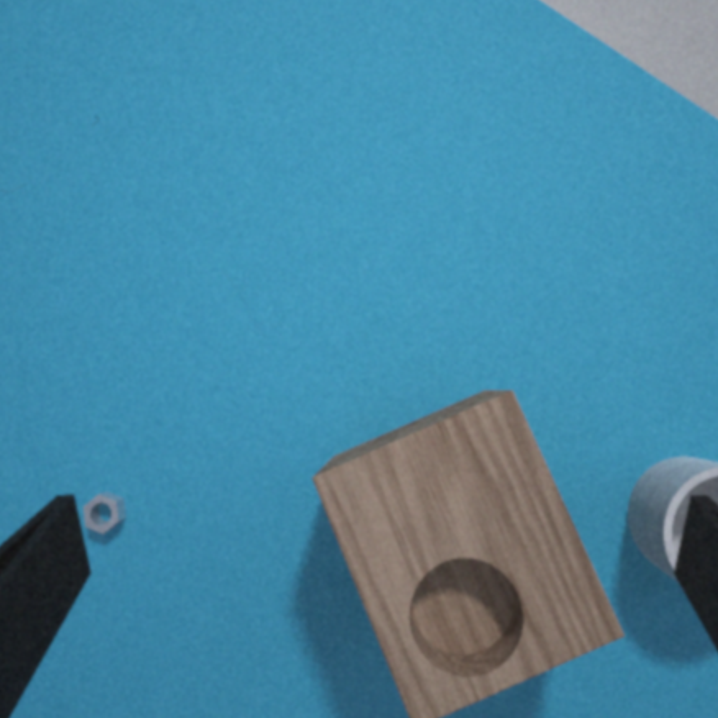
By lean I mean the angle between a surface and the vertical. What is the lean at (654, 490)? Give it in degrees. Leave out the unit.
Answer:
1
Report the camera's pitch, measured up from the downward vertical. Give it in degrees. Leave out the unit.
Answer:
5
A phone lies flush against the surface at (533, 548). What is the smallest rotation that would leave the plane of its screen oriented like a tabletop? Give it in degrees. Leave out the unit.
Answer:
0
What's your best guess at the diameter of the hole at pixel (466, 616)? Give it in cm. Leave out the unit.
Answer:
3.2
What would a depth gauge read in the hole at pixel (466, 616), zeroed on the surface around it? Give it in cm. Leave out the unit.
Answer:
1.5
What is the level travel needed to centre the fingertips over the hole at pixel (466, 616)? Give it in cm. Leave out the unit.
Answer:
4.4
